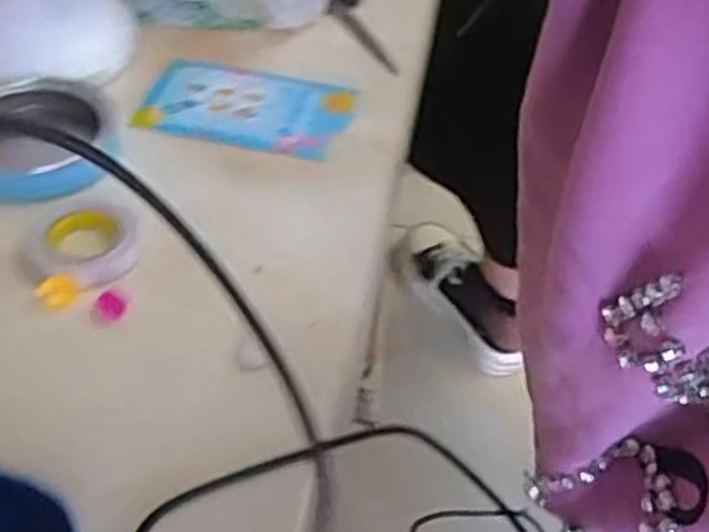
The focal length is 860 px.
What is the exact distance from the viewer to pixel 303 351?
0.48 metres

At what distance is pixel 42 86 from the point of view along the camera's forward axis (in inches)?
23.18

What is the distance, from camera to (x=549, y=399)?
0.931 feet

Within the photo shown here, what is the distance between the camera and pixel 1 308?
487 mm

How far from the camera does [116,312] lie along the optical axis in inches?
18.78

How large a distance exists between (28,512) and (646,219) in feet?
0.95

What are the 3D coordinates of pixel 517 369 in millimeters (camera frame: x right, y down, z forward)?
(196, 125, 1027)

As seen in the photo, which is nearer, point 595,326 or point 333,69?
point 595,326

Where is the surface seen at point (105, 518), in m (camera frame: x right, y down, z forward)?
(-0.109, 0.111, 0.389)

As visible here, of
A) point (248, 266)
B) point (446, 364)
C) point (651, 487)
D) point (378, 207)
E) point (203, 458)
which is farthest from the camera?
point (446, 364)

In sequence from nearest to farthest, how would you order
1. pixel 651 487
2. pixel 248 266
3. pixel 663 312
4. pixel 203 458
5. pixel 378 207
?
pixel 663 312 < pixel 651 487 < pixel 203 458 < pixel 248 266 < pixel 378 207

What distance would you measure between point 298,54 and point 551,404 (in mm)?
475

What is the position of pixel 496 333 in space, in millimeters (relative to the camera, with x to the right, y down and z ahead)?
(172, 82, 1032)

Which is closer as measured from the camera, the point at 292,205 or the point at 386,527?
the point at 292,205

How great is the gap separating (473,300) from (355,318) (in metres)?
0.56

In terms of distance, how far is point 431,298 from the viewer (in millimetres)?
1076

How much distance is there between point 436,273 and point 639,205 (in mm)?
851

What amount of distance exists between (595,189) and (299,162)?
386 mm

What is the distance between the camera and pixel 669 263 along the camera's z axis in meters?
0.22

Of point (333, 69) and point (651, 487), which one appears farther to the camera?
point (333, 69)

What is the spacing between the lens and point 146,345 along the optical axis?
47.1cm

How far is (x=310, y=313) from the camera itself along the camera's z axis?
1.612 ft

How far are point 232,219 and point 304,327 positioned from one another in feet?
0.33
